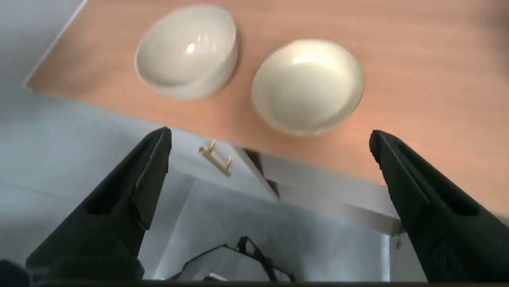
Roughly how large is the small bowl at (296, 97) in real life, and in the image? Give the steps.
Real size ≈ 14.9 cm
Edges: (270, 124), (345, 49)
Apparent size = √((345 − 270)² + (124 − 49)²) = 106 px
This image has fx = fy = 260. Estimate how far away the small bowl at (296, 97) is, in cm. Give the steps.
Distance = focal length × real size / apparent size = 260 × 14.9 / 106 = 36.5 cm
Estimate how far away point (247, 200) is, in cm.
107.5
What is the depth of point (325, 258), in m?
0.928
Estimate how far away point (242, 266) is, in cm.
82.9
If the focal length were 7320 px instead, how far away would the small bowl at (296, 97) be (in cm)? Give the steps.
Distance = focal length × real size / apparent size = 7320 × 14.9 / 106 = 1028.9 cm
